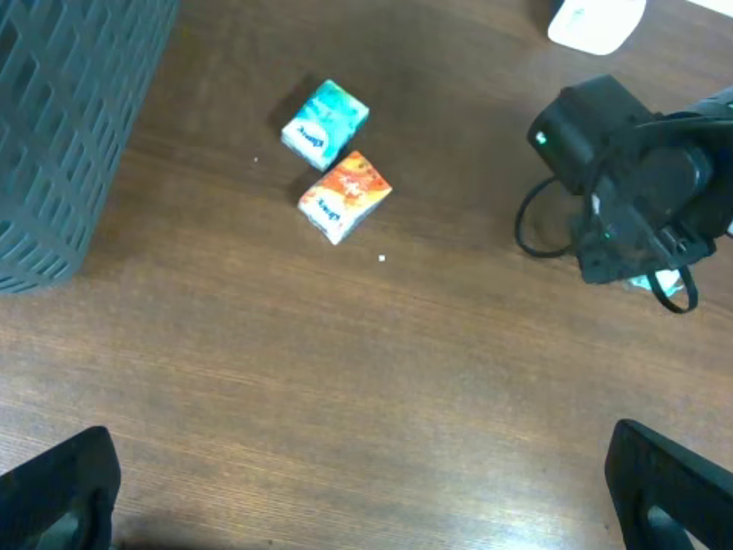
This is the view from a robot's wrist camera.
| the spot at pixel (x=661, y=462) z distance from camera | 0.079 m. |
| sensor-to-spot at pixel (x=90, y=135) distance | 0.354 m. |
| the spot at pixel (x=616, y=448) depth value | 0.093 m. |
